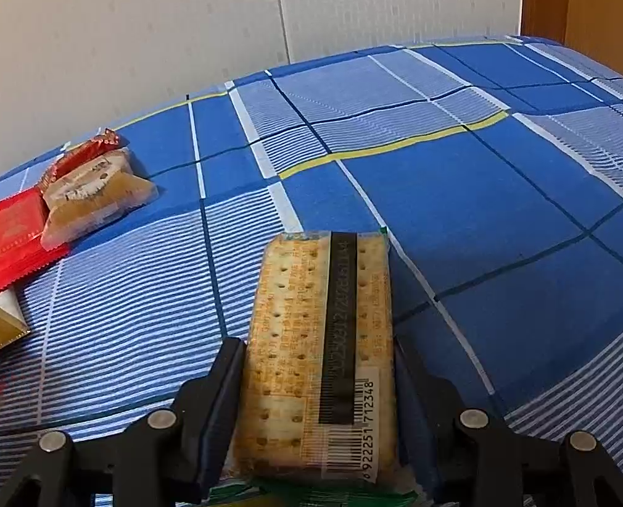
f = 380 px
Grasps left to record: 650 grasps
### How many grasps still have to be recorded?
650 grasps

### What's farther from the viewpoint: the spot at <481, 233> or the cracker pack at <321, 346>?
the spot at <481, 233>

### Camera-to-spot at <148, 349> range?
approximately 0.141 m

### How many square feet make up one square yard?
One square yard is 9 square feet.

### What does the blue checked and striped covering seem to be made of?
It seems to be made of woven fabric.

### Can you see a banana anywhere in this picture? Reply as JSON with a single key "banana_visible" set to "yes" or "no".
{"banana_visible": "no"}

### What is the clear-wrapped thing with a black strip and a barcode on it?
A pack of crackers

